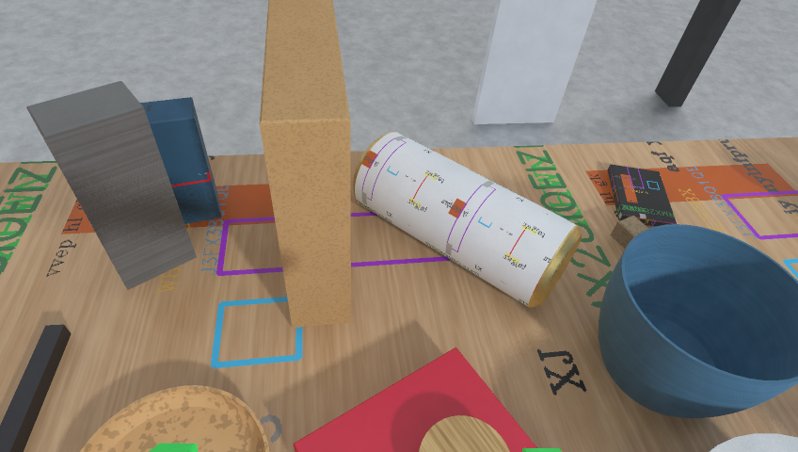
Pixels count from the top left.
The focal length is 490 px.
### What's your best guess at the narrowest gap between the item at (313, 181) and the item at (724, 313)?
Approximately 4.9 inches.

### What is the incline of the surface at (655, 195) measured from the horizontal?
Approximately 0°.

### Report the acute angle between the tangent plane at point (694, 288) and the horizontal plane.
Approximately 76°.

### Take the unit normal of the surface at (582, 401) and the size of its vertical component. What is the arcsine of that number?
Approximately 90°.

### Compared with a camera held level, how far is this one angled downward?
Approximately 46°.

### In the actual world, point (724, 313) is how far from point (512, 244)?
Approximately 4.8 inches.

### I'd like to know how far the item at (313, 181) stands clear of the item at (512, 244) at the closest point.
Approximately 0.3 inches.

